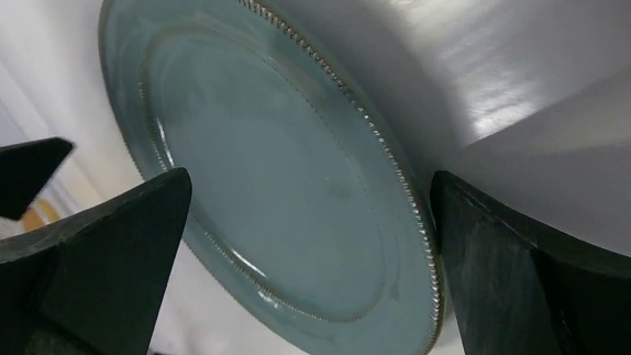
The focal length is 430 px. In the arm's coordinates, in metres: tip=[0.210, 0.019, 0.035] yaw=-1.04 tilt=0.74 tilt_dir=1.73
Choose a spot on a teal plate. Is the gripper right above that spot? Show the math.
Teal plate: pixel (308, 222)
Going straight down, the gripper lands at: (336, 156)
Error right in the picture ≈ -0.018 m
Error up in the picture ≈ -0.050 m
Picture right, in the arm's axes = (cos(yaw), sin(yaw)) = (cos(-1.04), sin(-1.04)) = (0.506, -0.862)
Picture up, in the arm's axes = (-sin(yaw), cos(yaw)) = (0.862, 0.506)
Move = error right * picture right + error up * picture up = -0.018 * (0.506, -0.862) + (-0.050) * (0.862, 0.506) = (-0.052, -0.010) m
Target = tip + move = (0.210, 0.019) + (-0.052, -0.010) = (0.158, 0.009) m
Length of the move = sqrt((-0.052)^2 + (-0.010)^2) = 0.053 m
Lined up (within 0.02 m)? 0.053 >= 0.02, so no
